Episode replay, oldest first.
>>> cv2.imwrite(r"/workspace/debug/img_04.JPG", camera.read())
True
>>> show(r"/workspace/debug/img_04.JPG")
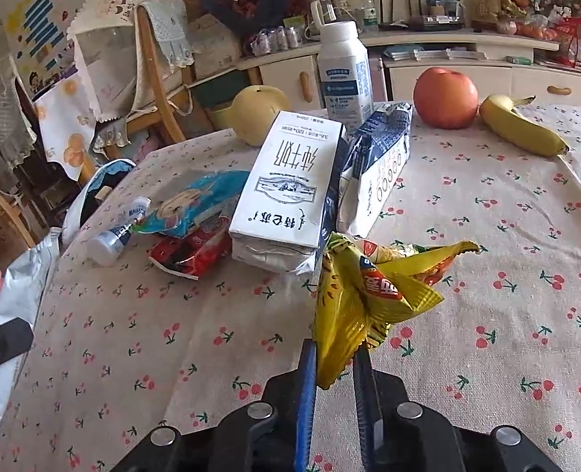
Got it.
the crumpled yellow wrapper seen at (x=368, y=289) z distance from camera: 11.3 cm
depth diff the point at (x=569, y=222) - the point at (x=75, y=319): -8.3 cm
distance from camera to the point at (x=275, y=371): 16.4 cm
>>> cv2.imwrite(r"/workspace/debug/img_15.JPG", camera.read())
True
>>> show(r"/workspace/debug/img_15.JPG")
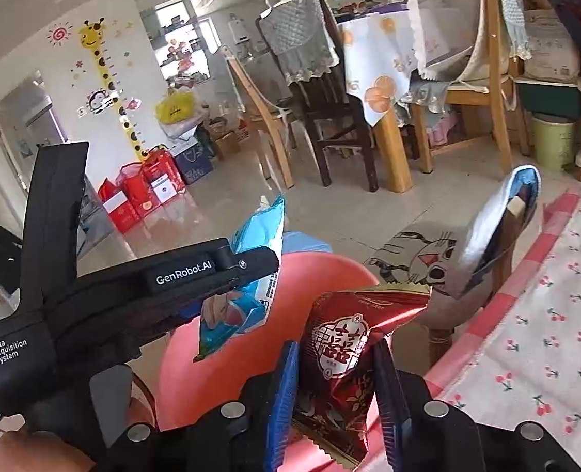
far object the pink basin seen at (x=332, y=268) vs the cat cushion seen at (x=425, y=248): the cat cushion
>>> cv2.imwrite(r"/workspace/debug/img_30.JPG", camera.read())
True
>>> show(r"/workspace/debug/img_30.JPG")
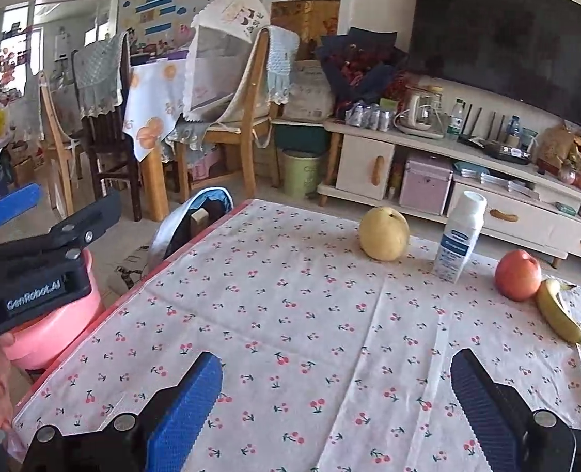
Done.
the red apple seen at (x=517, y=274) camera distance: 37.7 cm
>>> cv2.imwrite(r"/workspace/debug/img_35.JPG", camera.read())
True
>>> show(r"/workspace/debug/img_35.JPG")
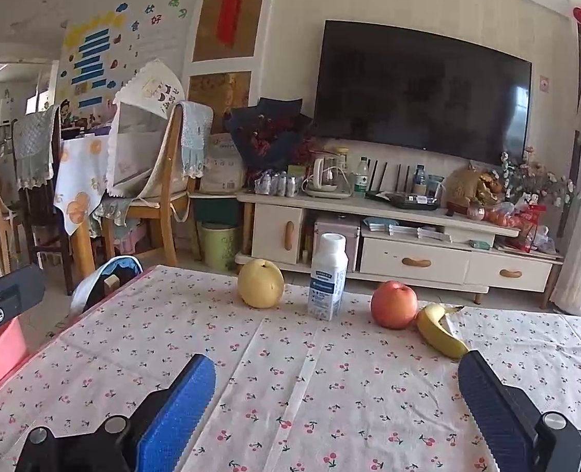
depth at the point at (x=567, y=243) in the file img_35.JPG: 130.1 cm
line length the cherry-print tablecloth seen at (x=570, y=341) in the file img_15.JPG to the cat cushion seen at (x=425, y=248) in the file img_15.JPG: 44.8 cm
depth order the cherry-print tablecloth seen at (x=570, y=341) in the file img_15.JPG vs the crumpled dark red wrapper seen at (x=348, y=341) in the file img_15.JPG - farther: the cherry-print tablecloth
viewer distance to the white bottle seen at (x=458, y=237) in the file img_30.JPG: 40.0 cm
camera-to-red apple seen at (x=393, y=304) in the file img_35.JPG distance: 46.8 cm
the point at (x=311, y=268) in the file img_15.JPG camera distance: 32.0 cm
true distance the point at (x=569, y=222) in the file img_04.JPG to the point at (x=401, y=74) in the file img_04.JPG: 122.2 cm
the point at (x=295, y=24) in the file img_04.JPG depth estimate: 123.9 cm
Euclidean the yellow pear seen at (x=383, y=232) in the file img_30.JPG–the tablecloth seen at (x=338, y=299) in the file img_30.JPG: 12.5 cm
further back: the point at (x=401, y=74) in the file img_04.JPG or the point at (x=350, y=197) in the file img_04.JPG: the point at (x=401, y=74) in the file img_04.JPG
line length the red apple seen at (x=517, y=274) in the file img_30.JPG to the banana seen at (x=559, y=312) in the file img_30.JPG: 8.9 cm
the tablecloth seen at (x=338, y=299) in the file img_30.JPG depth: 39.9 cm
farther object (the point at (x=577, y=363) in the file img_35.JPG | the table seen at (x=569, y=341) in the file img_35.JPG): the table seen at (x=569, y=341) in the file img_35.JPG
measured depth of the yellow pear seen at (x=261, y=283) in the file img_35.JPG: 51.1 cm
